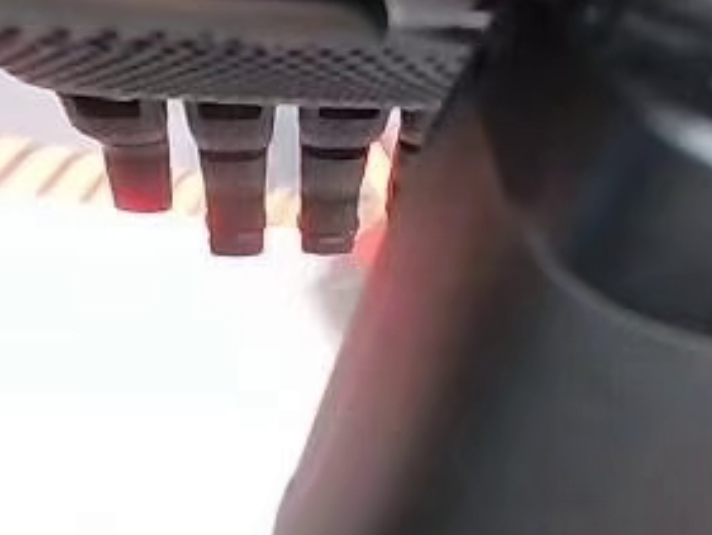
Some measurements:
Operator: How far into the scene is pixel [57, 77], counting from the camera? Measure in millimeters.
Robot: 85
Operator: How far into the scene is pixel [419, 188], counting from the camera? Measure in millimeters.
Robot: 66
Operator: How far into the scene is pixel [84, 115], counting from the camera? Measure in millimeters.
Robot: 117
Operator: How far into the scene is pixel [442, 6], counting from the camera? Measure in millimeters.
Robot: 63
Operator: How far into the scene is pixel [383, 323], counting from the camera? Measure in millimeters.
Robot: 67
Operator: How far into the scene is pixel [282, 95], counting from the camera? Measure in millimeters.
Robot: 93
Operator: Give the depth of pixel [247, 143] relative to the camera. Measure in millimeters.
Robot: 133
